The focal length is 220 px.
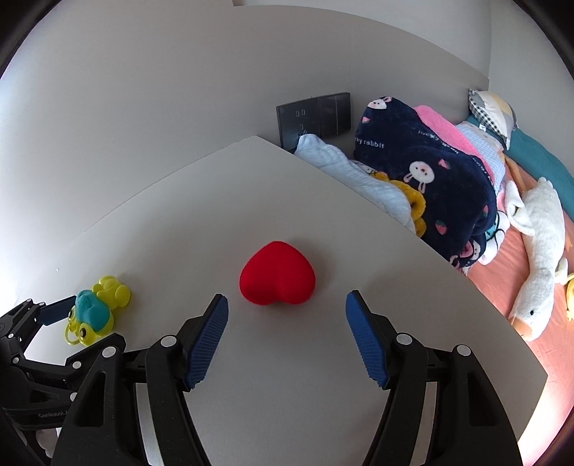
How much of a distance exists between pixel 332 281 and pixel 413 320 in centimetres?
6.6

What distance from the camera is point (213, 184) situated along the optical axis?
24.3cm

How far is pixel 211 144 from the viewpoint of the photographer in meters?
0.288

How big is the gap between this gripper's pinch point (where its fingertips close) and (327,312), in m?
0.028

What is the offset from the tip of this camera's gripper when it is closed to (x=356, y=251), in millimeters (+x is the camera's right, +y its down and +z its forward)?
(52, -28, 36)

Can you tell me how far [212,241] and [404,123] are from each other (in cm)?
35.9

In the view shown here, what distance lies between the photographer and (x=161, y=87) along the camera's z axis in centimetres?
18.9

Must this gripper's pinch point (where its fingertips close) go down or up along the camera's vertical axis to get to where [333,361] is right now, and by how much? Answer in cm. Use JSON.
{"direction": "down", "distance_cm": 3.6}

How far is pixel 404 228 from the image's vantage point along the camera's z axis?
0.174m

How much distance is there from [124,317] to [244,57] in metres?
0.336

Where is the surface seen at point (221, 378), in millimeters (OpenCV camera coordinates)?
(-41, 86, 114)

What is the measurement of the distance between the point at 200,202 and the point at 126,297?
12.5 centimetres

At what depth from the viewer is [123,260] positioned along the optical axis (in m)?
0.183

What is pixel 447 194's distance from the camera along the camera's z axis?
0.255 m

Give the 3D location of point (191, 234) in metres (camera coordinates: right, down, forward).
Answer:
(-0.090, -0.006, 0.194)

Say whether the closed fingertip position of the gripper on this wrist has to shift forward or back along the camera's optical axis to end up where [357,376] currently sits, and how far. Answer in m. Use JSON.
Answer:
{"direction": "back", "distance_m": 0.021}

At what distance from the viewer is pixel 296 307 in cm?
14.2

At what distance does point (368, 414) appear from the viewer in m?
0.091

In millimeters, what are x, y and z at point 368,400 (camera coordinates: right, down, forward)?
(48, 93, 97)

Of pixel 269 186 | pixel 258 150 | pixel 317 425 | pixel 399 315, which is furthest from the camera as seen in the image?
pixel 258 150

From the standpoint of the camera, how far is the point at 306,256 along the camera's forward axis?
167 millimetres

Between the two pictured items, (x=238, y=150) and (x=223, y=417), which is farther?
(x=238, y=150)

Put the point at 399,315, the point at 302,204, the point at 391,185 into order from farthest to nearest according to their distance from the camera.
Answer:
the point at 391,185 > the point at 302,204 > the point at 399,315

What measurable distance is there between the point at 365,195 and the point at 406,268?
0.128m

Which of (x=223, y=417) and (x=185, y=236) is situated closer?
(x=223, y=417)

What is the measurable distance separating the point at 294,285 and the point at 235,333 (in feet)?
0.168

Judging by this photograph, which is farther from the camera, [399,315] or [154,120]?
[154,120]
